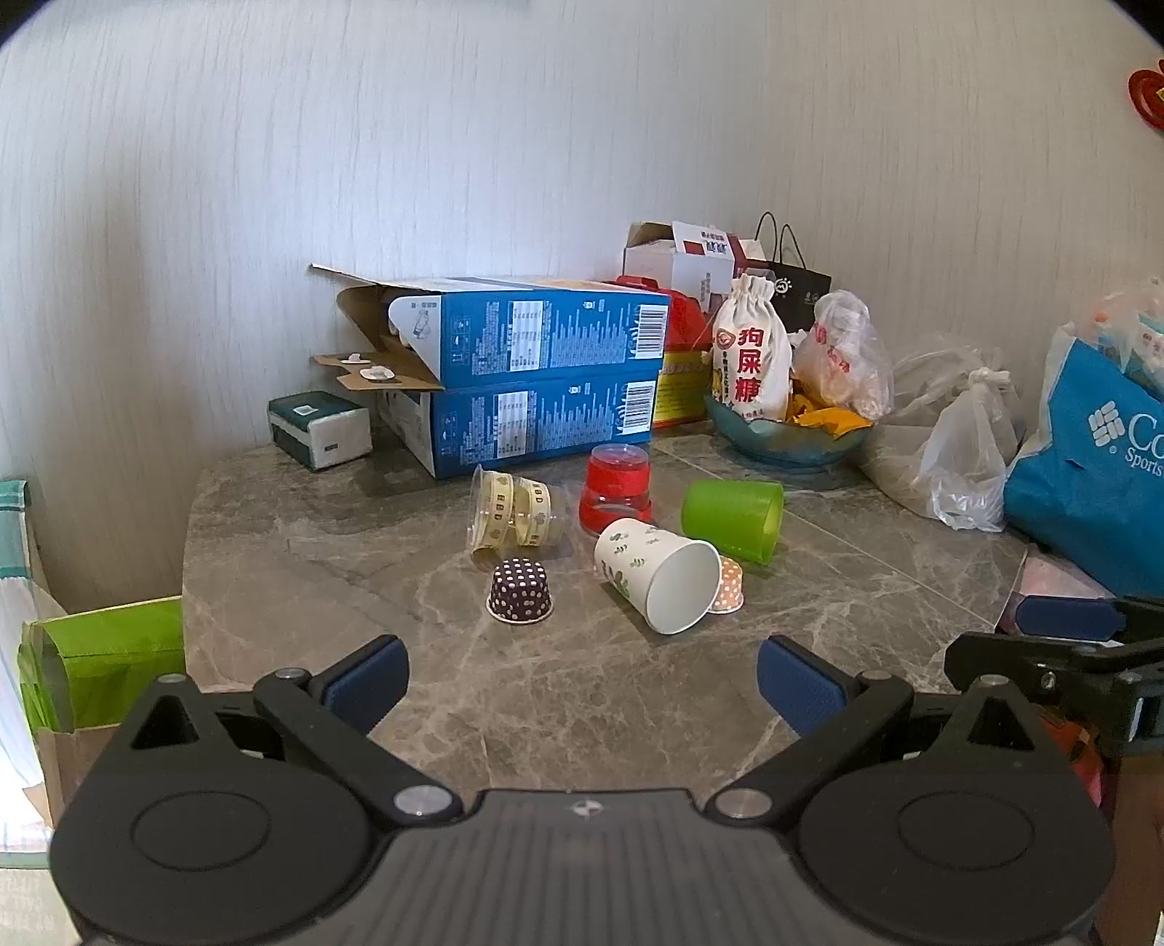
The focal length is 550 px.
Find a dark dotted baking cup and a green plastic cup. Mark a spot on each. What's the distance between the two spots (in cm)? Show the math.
Dark dotted baking cup: at (519, 596), depth ≈ 38.2 cm
Green plastic cup: at (737, 517), depth ≈ 45.3 cm
Difference across the image ≈ 18.6 cm
Depth difference = 45.3 − 38.2 = 7.1 cm
Straight-line distance = √(difference across the image² + depth difference²) = √(18.6² + 7.1²) = 19.9 cm
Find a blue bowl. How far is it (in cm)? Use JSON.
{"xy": [794, 448], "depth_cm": 63.7}
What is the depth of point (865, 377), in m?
0.621
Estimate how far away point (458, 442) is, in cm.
58.1
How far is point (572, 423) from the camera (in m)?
0.656
